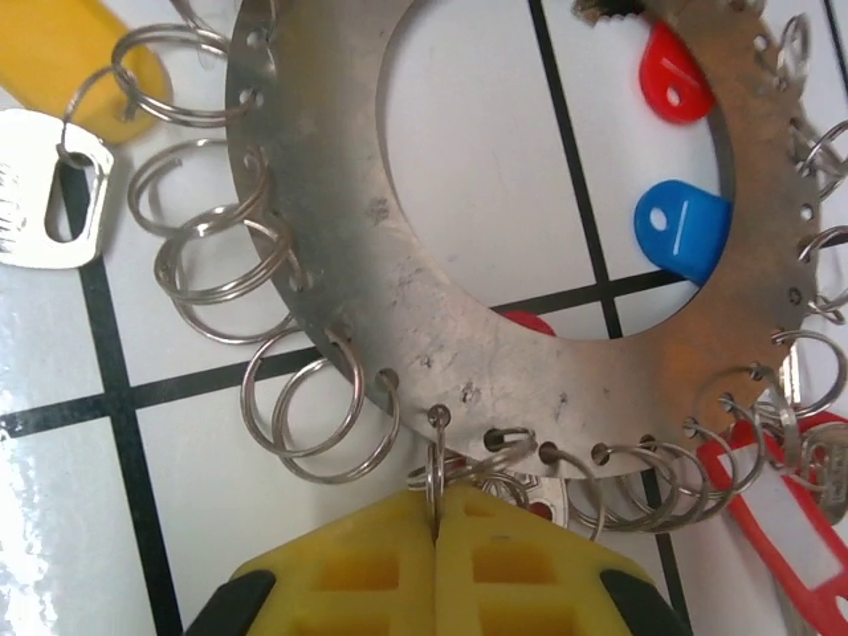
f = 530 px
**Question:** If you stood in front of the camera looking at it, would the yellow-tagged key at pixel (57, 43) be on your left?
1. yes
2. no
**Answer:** 2.

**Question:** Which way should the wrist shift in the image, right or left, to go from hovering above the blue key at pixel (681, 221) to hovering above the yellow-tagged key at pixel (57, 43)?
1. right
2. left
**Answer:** 2.

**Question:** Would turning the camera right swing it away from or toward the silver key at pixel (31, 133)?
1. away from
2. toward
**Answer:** 1.

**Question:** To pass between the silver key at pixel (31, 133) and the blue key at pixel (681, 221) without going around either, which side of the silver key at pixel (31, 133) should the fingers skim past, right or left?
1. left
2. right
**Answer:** 2.

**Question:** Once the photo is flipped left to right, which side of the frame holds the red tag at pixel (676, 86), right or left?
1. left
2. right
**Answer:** 1.

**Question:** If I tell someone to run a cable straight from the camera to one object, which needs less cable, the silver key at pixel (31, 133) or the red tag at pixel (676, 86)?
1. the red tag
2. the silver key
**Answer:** 2.

